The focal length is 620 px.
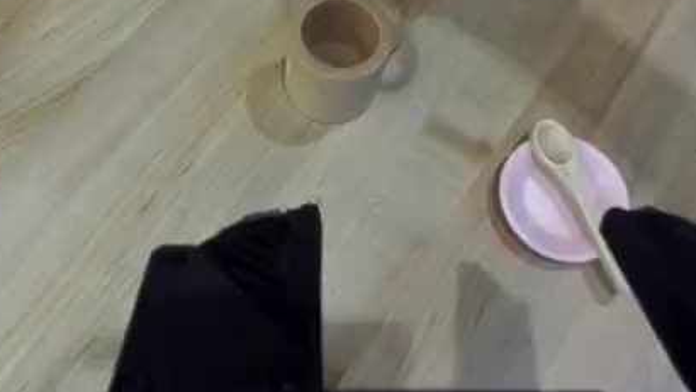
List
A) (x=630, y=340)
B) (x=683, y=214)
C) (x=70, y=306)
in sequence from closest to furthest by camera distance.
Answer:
1. (x=70, y=306)
2. (x=630, y=340)
3. (x=683, y=214)

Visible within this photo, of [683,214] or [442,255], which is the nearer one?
[442,255]

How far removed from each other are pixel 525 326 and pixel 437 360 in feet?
0.183

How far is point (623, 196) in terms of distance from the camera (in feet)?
1.244

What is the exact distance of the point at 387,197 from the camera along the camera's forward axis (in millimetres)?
372

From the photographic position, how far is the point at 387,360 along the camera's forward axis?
344 mm

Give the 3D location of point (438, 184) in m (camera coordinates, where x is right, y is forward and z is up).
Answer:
(0.055, 0.379, 0.007)

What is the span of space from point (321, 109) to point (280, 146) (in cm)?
3.4

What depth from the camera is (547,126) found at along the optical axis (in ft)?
1.246

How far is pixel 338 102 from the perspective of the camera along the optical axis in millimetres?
355

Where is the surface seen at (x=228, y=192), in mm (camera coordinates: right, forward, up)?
(-70, 360, 2)

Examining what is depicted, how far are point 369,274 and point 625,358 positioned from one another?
153mm

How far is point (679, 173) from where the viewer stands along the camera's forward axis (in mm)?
403

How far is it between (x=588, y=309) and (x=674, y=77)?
6.97 inches

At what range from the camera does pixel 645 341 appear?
0.366m

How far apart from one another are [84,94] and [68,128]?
0.077 feet

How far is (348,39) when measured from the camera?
14.38 inches

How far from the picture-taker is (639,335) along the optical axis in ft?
1.204

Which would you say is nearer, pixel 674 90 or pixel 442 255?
pixel 442 255

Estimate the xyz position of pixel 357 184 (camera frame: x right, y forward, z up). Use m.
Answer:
(0.005, 0.372, 0.007)

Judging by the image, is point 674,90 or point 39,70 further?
point 674,90

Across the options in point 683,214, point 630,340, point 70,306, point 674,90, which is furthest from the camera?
point 674,90
